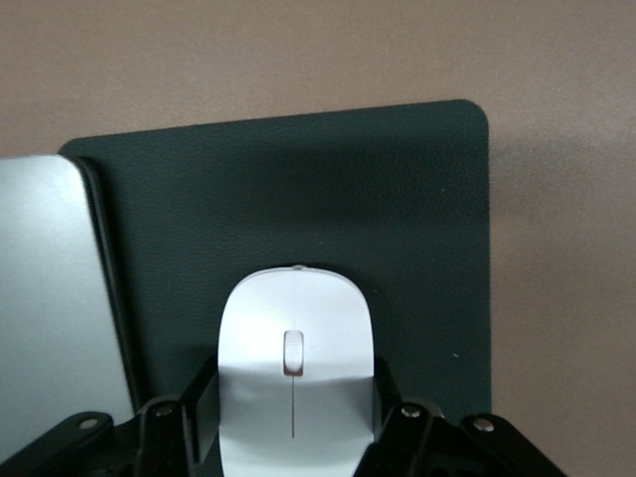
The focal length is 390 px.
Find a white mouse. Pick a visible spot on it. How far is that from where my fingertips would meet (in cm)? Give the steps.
Where the fingertips would meet: pixel (297, 388), depth: about 16.4 cm
White mouse: pixel (296, 337), depth: about 13.5 cm
Forward = object depth - fingertip depth = 13.5 - 16.4 = -2.9 cm
Right of the fingertips: about 0.2 cm
Down from the fingertips: about -2.9 cm
Total distance = sqrt(forward^2 + right^2 + down^2) = sqrt((-2.9)^2 + 0.2^2 + (-2.9)^2) = 4.1 cm
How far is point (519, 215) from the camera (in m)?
0.150
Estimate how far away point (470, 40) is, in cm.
13.8
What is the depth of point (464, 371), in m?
0.161
